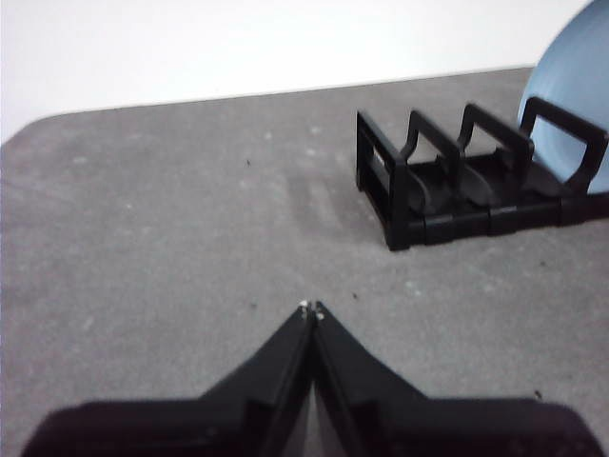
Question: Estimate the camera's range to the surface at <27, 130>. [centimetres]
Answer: approx. 66.0 cm

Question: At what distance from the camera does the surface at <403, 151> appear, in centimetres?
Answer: approx. 42.8 cm

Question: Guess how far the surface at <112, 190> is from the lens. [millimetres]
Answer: approx. 473 mm

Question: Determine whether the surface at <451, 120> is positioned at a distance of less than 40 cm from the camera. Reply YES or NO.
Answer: NO

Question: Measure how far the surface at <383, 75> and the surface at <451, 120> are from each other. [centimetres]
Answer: approx. 23.0 cm

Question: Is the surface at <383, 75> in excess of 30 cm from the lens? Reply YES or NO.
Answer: YES

